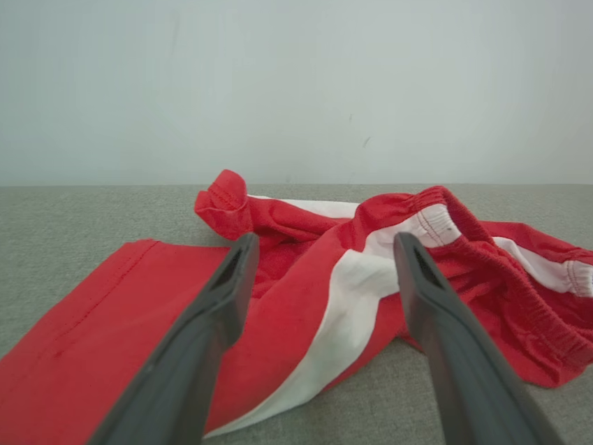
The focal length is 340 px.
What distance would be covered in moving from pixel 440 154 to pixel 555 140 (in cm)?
23.1

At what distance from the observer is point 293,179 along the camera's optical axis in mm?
514

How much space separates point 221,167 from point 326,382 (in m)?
0.385

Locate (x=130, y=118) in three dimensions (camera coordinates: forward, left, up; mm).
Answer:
(433, 206, 130)

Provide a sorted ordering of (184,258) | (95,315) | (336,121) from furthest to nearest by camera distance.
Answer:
1. (336,121)
2. (184,258)
3. (95,315)

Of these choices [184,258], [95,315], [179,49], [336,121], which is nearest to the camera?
[95,315]

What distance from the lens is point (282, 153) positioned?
49.0 cm

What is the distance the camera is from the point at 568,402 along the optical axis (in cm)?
16.2

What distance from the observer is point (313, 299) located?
148 millimetres

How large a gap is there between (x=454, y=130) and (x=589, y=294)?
40.9cm

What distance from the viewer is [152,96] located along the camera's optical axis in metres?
0.425

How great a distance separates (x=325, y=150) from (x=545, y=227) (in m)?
0.298

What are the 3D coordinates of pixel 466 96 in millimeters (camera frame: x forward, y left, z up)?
(494, -256, 192)

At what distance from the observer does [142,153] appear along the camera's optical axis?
456 mm

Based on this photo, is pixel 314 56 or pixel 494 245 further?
pixel 314 56

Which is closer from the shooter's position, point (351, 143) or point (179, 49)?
point (179, 49)

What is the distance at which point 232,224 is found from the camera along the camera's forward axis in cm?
19.6

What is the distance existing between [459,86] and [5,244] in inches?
21.58

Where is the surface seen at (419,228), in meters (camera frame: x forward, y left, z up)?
(0.179, -0.067, -0.003)

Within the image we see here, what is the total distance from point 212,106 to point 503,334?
1.331 feet

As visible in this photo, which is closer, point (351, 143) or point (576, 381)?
point (576, 381)

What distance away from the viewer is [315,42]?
1.400 ft

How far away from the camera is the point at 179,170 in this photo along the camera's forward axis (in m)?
0.476
